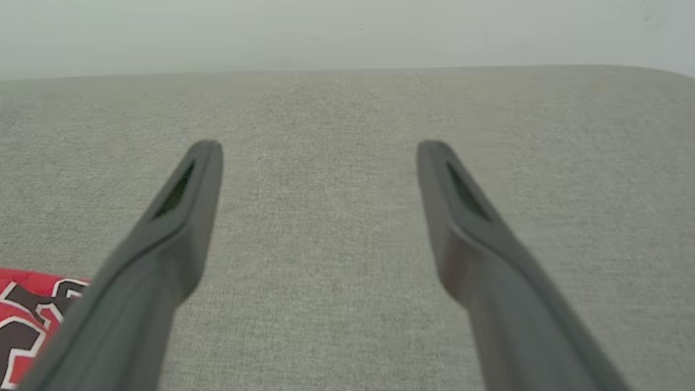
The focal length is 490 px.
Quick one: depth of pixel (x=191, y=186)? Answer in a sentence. In this image, the depth of pixel (x=191, y=186) is roughly 90 millimeters.
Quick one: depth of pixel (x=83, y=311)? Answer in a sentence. In this image, the depth of pixel (x=83, y=311) is roughly 67 millimeters.
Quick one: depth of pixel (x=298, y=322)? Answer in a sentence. In this image, the depth of pixel (x=298, y=322) is roughly 267 millimeters.
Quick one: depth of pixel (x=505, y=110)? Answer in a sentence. In this image, the depth of pixel (x=505, y=110) is roughly 423 millimeters.
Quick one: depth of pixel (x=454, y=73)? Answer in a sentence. In this image, the depth of pixel (x=454, y=73) is roughly 495 millimeters.
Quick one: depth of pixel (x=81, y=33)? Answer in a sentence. In this image, the depth of pixel (x=81, y=33) is roughly 677 millimeters.
